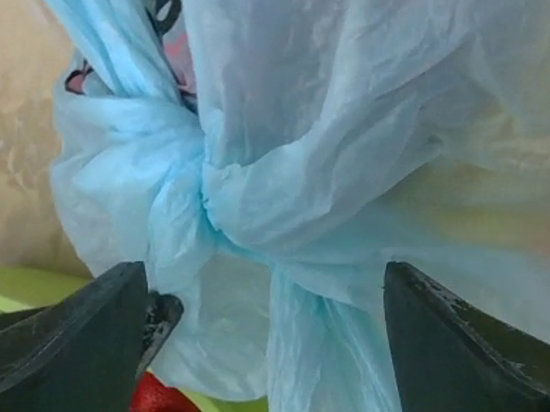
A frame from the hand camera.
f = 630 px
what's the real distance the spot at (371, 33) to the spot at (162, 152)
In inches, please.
around 2.9 inches
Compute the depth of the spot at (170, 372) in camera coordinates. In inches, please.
around 9.2 inches
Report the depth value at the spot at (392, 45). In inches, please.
around 5.2 inches
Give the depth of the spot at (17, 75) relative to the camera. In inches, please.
around 16.6 inches
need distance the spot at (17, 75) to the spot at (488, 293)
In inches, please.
around 14.2 inches
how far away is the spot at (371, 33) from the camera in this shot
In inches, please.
around 5.2 inches
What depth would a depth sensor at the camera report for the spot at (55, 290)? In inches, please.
around 15.1 inches
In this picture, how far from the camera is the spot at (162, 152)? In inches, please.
around 7.0 inches
